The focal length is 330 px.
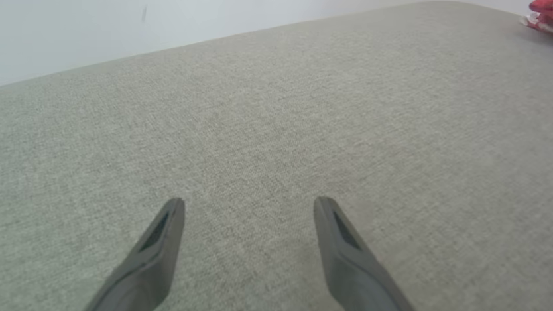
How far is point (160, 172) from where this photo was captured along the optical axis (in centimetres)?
14.1

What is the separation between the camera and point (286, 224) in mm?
123

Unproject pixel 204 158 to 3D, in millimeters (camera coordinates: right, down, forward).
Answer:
(-34, 2, 150)

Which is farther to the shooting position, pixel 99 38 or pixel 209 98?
pixel 99 38

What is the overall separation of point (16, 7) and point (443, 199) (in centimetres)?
47.7

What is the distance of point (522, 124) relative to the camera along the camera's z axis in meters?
0.197

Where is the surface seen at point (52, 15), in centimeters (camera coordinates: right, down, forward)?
(-27.6, -17.5, 38.8)

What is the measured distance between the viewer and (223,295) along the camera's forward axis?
3.86 inches

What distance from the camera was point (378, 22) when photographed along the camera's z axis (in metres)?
0.347

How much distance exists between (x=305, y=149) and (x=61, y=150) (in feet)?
0.394

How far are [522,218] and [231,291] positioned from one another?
4.91 inches

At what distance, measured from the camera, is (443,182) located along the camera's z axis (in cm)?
15.0

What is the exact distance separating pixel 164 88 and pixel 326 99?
0.341 feet

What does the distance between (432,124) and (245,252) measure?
0.134 meters

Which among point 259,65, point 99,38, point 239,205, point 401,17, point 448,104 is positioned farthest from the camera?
point 99,38

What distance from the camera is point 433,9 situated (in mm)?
410

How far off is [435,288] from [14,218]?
15.9 centimetres

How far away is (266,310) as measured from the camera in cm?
9.6

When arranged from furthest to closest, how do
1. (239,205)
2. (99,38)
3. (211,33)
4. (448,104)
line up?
(211,33) > (99,38) > (448,104) > (239,205)

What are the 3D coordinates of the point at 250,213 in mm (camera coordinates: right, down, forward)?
(-10, 23, 126)

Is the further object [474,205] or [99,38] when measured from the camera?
[99,38]

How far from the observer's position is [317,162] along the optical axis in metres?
0.154

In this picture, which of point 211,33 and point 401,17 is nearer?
point 401,17
